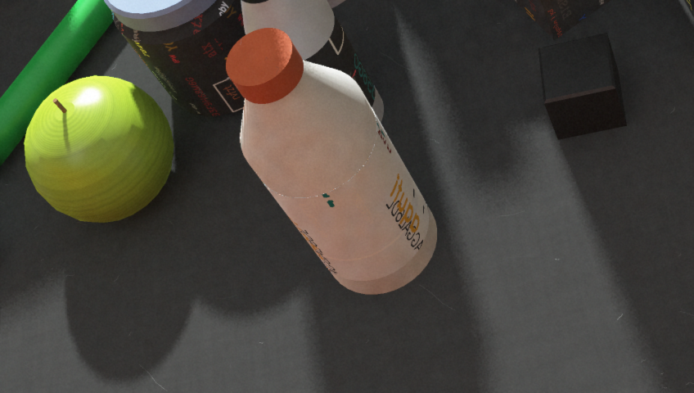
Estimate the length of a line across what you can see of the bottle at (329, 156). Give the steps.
Real size: about 5.9 cm
Edges: (270, 192), (382, 126)
Size in the image = sqrt((382 - 270)^2 + (192 - 126)^2) = 130 px
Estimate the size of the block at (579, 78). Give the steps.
Real size: about 4.7 cm
Edges: (572, 41), (590, 133)
Size in the image = sqrt((590 - 572)^2 + (133 - 41)^2) = 94 px
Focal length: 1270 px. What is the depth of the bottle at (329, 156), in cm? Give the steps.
Distance from the camera = focal length * real size / size in the image = 1270 * 5.9 / 130 = 57.6 cm
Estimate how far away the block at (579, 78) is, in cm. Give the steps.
Distance from the camera = focal length * real size / size in the image = 1270 * 4.7 / 94 = 63.5 cm
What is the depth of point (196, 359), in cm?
65.5
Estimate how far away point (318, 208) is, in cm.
56.9
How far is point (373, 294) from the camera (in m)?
0.638
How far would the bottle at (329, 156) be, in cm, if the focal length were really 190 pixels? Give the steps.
Distance from the camera = focal length * real size / size in the image = 190 * 5.9 / 130 = 8.6 cm
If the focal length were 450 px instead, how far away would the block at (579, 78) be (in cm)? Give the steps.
Distance from the camera = focal length * real size / size in the image = 450 * 4.7 / 94 = 22.5 cm
